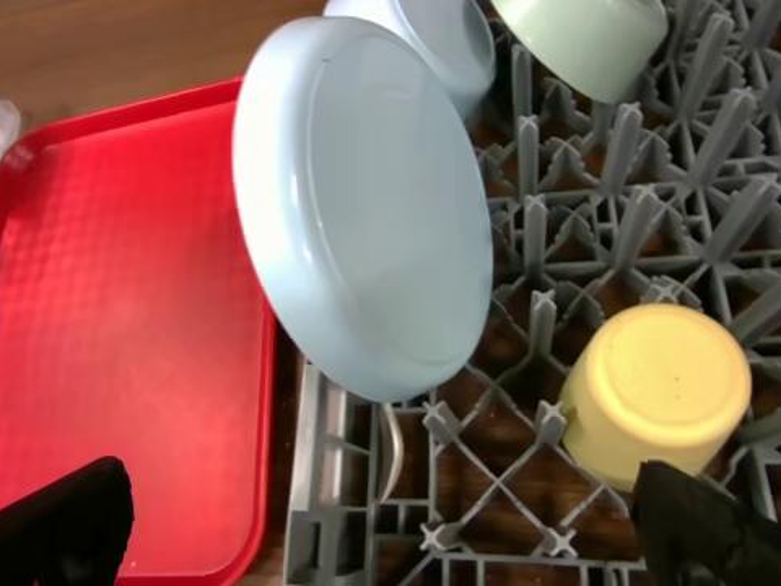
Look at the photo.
My fingers vs the yellow cup: how far apart, left to right in millimeters? A rough figure will do. Number only. Count right as positive.
105
What's the approach-axis offset to the yellow cup from the fingertips in millimeters? A rough figure will do. Number only.
94
